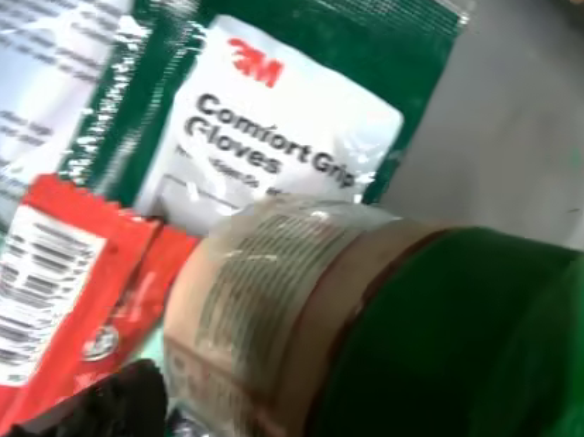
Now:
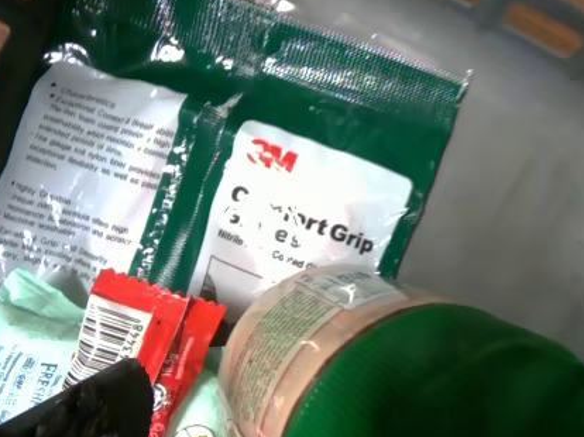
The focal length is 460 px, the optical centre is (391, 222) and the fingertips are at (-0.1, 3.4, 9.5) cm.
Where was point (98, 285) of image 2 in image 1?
[33, 196]
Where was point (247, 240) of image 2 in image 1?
[213, 159]
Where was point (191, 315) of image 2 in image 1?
[155, 243]
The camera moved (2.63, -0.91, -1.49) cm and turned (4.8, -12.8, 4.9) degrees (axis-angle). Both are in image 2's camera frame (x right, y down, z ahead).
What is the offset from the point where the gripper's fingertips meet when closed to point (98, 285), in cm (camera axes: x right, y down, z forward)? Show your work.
Same point in image 1: (33, 196)
Lens distortion: small
Corrected for the turn = (33, 196) rotated by (-4.8, 12.8, -4.9) degrees = (176, 258)
Parallax in x = 176 - 98 = 78 px
Pixels from centre = 176 - 391 = -215 px
Depth = (focal length × move right - pixels from centre × move ahead) / parallax = (460 × 2.63 - (-215) × (-1.49)) / 78 = (1209.8 - 320.35) / 78 = 889.45 / 78 = 11.4 cm
Right of the camera = (x - centre x) × depth / focal length = (98 - 391) × 11.4 / 460 = -7.3 cm
Down from the camera = (y - centre y) × depth / focal length = (285 - 222) × 11.4 / 460 = 1.6 cm
Offset = (right, down, depth) - fingertips = (-7.3, 1.6, 11.4) - (-0.1, 3.4, 9.5) = (-7.2, -1.8, 1.9) cm
Between the fingers? no
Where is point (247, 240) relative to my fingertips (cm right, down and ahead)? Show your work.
Same point in image 1: (213, 159)
Lens distortion: small
Corrected for the turn = (213, 159) rotated by (-4.8, 12.8, -4.9) degrees = (321, 211)
Parallax in x = 321 - 247 = 74 px
Pixels from centre = 321 - 391 = -70 px
Depth = (focal length × move right - pixels from centre × move ahead) / parallax = (460 × 2.63 - (-70) × (-1.49)) / 74 = (1209.8 - 104.3) / 74 = 1105.5 / 74 = 14.9 cm
Right of the camera = (x - centre x) × depth / focal length = (247 - 391) × 14.9 / 460 = -4.7 cm
Down from the camera = (y - centre y) × depth / focal length = (240 - 222) × 14.9 / 460 = 0.6 cm
Offset = (right, down, depth) - fingertips = (-4.7, 0.6, 14.9) - (-0.1, 3.4, 9.5) = (-4.6, -2.8, 5.4) cm
Between the fingers? no
